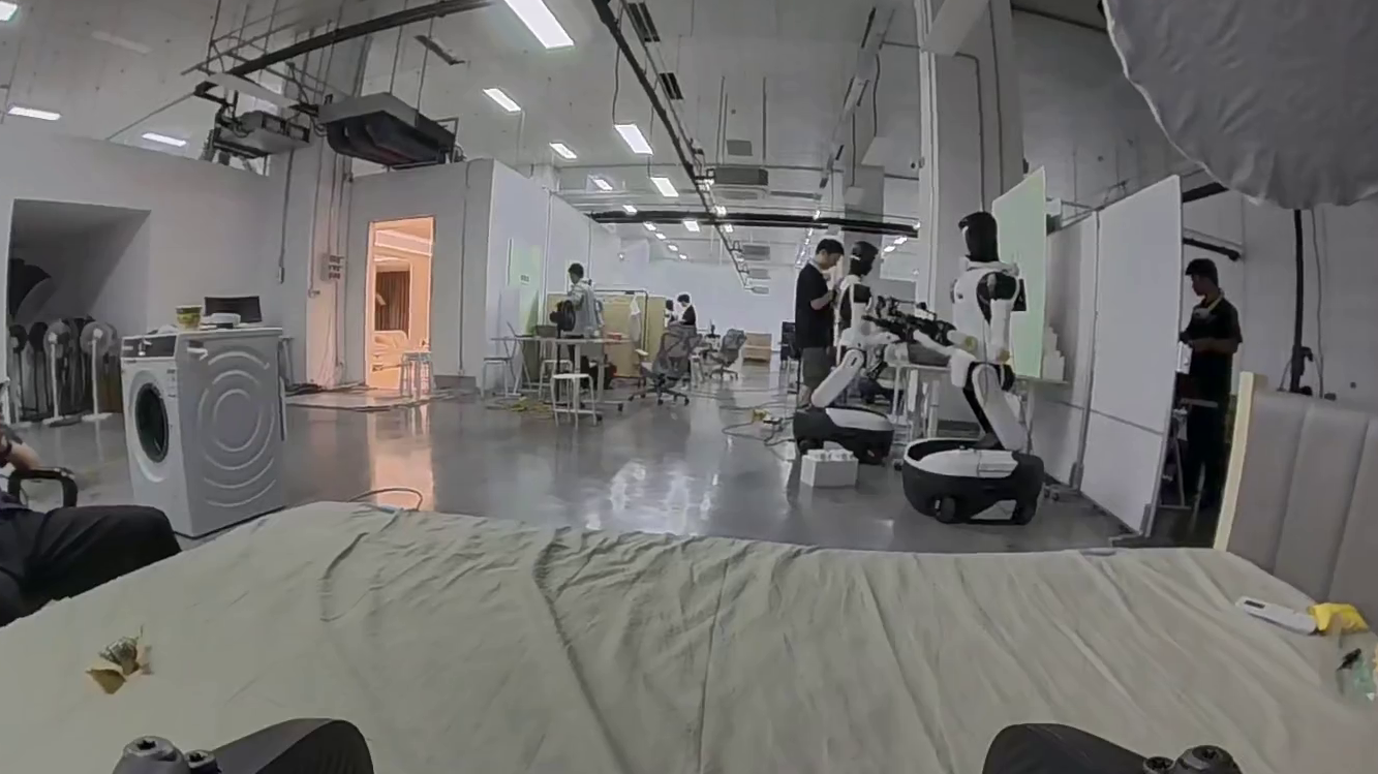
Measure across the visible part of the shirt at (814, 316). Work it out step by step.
Real size ~ 68.1 cm
Edges: (814, 264), (814, 348)
Size in the image = 348 - 264 = 84 px
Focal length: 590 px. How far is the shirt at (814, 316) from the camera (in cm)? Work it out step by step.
Distance = focal length * real size / size in the image = 590 * 68.1 / 84 = 478.3 cm
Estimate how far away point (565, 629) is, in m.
0.673
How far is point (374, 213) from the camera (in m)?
6.621
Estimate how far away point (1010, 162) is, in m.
5.136
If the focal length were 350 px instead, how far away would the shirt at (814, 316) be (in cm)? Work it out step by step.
Distance = focal length * real size / size in the image = 350 * 68.1 / 84 = 283.7 cm
